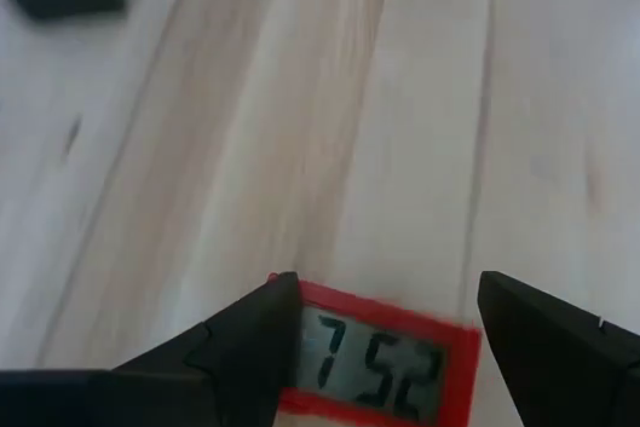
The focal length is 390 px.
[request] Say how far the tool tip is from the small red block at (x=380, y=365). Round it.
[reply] roughly 2 cm
